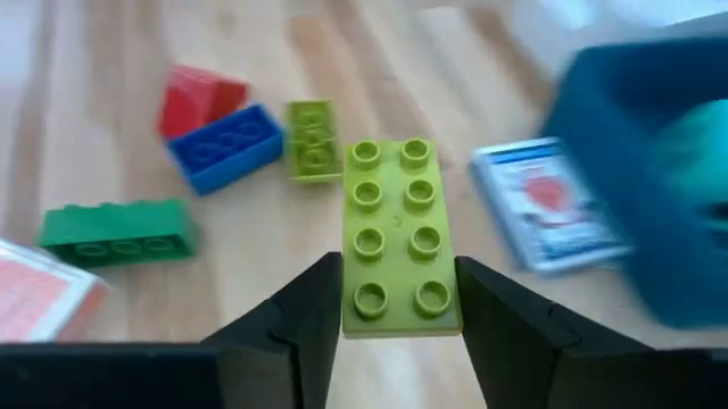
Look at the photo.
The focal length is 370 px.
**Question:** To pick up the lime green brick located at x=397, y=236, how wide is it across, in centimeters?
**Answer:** 3.2 cm

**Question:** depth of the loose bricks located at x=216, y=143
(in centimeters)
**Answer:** 23.0 cm

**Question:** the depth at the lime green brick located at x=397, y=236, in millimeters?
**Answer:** 111 mm

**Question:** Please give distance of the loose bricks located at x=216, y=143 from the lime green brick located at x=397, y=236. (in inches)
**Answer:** 6.4 in

